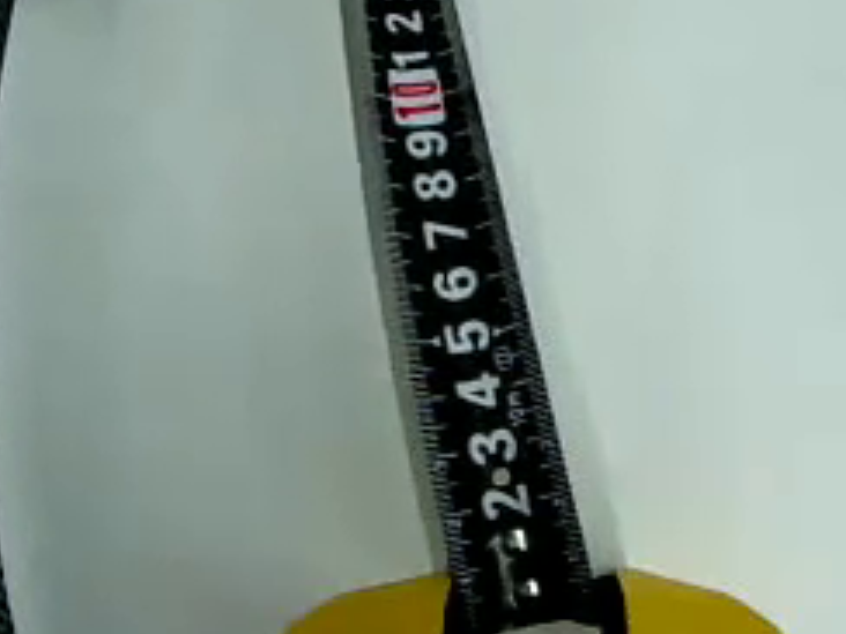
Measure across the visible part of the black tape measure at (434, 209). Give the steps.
Actual span ≈ 2.3 cm
Opposite edges: (374, 224), (498, 194)
Span in the image = √((498 − 374)² + (224 − 194)²) = 128 px
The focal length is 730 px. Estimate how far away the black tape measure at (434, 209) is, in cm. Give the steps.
Depth = focal length × actual span ÷ span in the image = 730 × 2.3 ÷ 128 = 13.1 cm
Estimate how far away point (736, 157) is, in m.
0.15
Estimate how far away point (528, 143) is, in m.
0.15
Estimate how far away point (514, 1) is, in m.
0.17
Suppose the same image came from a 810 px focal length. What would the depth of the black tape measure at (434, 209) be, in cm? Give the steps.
Depth = focal length × actual span ÷ span in the image = 810 × 2.3 ÷ 128 = 14.6 cm
